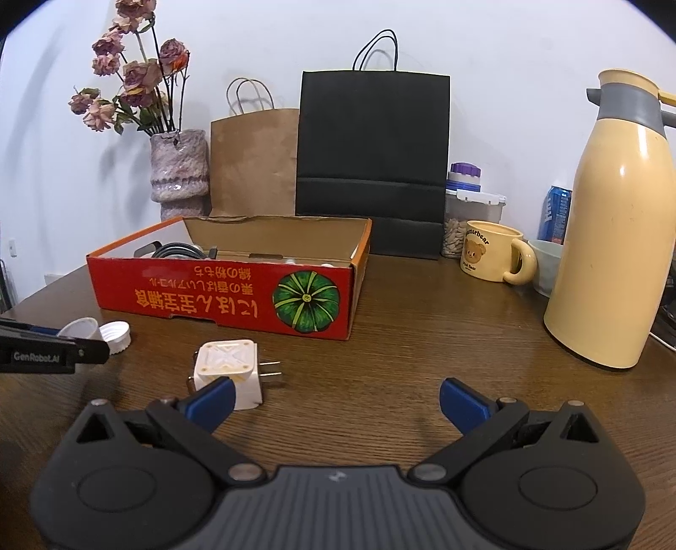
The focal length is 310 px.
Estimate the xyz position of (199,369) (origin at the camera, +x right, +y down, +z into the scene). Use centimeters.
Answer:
(-9.2, 4.1, 18.8)

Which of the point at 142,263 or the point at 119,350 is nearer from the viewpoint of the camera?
the point at 119,350

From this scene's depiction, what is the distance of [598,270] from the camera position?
0.226 meters

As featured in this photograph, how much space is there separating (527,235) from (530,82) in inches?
13.77

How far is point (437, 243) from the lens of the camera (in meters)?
0.514

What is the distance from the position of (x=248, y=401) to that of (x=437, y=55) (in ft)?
2.221

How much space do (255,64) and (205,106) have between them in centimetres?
15.1

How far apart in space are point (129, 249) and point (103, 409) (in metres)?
0.391

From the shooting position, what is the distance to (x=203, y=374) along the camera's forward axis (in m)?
0.184

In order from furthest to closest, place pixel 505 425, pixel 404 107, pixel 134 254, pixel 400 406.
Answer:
pixel 404 107 → pixel 134 254 → pixel 400 406 → pixel 505 425

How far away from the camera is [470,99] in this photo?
493mm

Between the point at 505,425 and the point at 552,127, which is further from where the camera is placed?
the point at 552,127

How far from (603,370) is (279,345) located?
1.083ft

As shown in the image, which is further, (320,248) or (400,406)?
(320,248)

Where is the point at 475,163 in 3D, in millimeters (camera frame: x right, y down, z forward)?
(278, -289, 551)

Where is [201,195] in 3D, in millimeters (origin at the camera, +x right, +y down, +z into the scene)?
(-296, -237, 601)

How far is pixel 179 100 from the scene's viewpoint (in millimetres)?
565

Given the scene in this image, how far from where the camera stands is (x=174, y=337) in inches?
10.93

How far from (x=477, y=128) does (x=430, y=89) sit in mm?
169

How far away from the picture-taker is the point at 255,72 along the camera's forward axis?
52.7 centimetres

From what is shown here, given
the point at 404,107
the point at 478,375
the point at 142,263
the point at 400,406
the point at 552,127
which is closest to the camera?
the point at 400,406

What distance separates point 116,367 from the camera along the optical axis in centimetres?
22.6

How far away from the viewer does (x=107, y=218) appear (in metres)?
0.737
